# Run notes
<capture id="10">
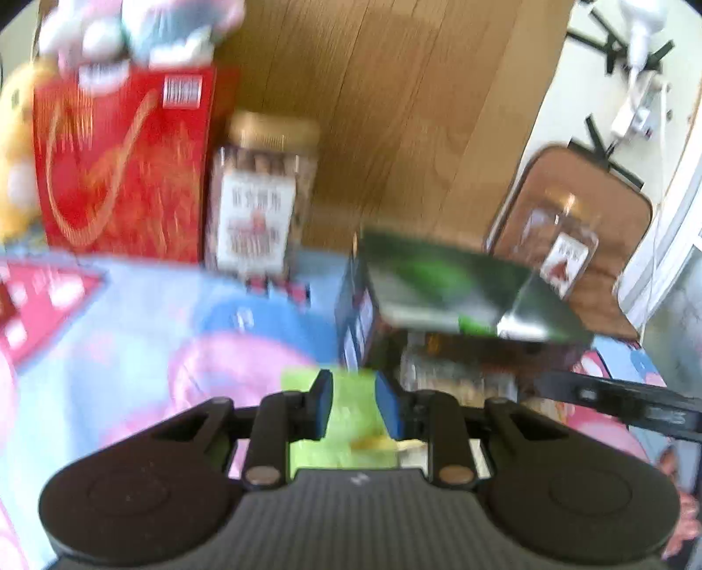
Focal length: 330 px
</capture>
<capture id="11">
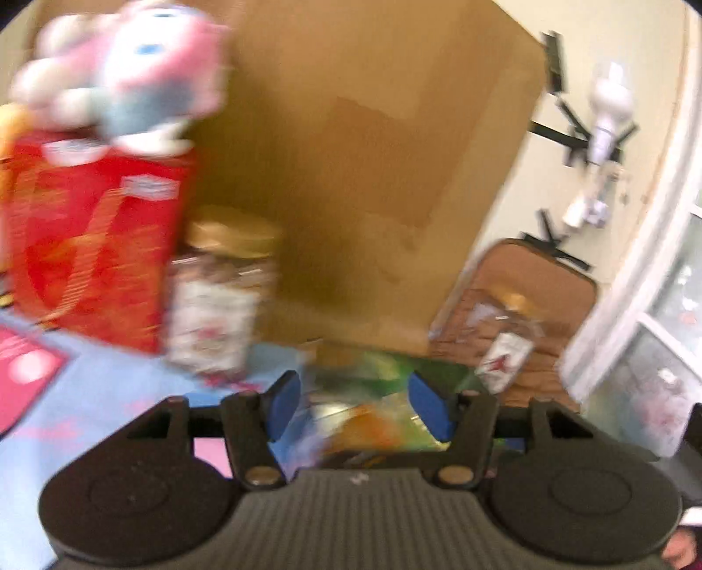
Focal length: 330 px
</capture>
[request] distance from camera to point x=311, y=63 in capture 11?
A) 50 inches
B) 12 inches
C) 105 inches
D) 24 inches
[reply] B
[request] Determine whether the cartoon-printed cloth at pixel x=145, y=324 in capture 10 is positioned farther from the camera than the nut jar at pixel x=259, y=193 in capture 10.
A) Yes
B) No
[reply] B
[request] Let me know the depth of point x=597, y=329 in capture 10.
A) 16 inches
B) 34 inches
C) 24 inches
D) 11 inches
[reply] A
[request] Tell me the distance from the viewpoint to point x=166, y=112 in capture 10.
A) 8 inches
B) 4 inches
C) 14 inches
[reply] A
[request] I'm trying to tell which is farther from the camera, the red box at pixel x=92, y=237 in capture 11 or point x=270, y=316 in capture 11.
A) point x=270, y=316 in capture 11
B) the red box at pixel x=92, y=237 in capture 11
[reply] A
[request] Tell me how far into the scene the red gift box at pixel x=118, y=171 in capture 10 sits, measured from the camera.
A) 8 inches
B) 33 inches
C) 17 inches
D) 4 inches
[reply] A
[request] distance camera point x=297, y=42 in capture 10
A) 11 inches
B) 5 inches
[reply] A
